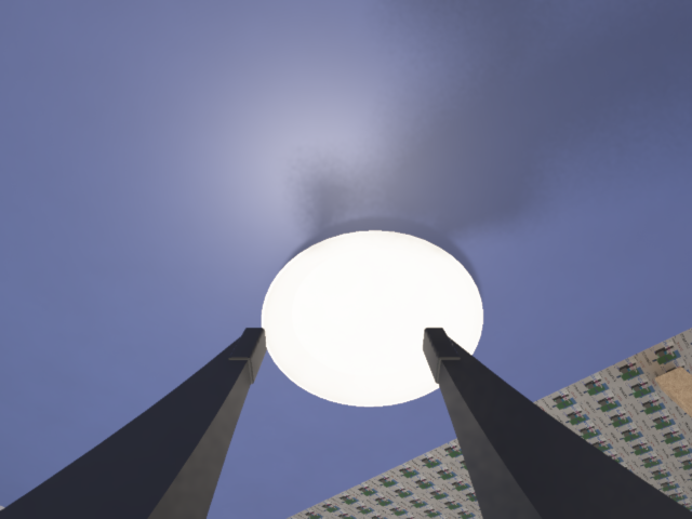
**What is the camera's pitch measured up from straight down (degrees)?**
27°

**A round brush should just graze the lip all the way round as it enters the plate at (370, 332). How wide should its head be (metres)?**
0.165 m

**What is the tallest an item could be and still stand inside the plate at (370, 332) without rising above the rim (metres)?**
0.016 m

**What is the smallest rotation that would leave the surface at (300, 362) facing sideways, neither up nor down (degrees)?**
52°

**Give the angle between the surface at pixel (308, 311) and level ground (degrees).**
0°

